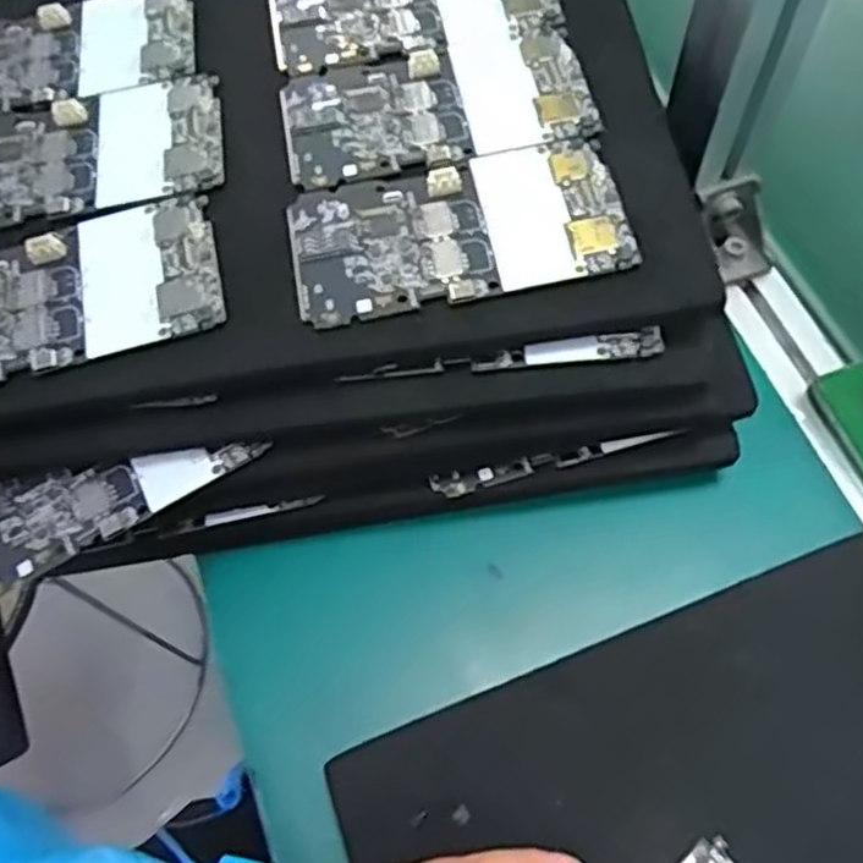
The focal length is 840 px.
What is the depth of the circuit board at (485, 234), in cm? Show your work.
Endpoints: (293, 265), (621, 200)
Real span: about 13.3 cm
Span in the image = sqrt((621 - 293)^2 + (265 - 200)^2) = 334 px
Depth = focal length * real span / span in the image = 840 * 13.3 / 334 = 33.4 cm
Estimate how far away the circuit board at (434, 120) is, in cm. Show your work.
Endpoints: (288, 136), (585, 79)
Real span: about 13.1 cm
Span in the image = sqrt((585 - 288)^2 + (136 - 79)^2) = 302 px
Depth = focal length * real span / span in the image = 840 * 13.1 / 302 = 36.4 cm
